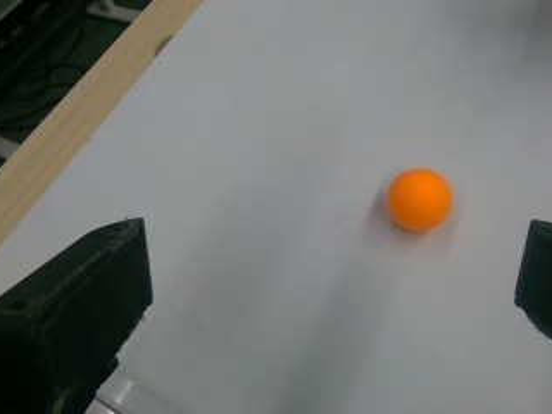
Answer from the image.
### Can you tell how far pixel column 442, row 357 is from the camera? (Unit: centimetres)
About 21.3 centimetres.

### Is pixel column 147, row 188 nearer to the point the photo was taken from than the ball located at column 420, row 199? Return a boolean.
False

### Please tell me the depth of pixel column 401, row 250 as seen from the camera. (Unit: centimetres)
About 24.7 centimetres.

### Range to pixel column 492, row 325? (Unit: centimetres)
About 21.4 centimetres.

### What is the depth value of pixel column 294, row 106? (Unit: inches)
About 12.8 inches.

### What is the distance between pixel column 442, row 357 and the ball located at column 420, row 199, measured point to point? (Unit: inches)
About 3.7 inches.

